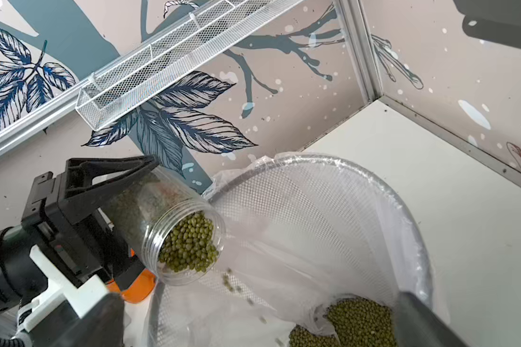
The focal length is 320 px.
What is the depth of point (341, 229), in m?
0.368
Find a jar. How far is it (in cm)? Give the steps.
Location: (145, 211)
Endpoints: (136, 253), (203, 199)
Size in pixels = sqrt((203 - 136)^2 + (253 - 199)^2) = 86 px
Actual size: about 6.2 cm
Distance = focal length * actual size / size in pixels = 320 * 6.2 / 86 = 23.1 cm
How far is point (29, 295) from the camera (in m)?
0.252
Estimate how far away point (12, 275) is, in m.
0.246
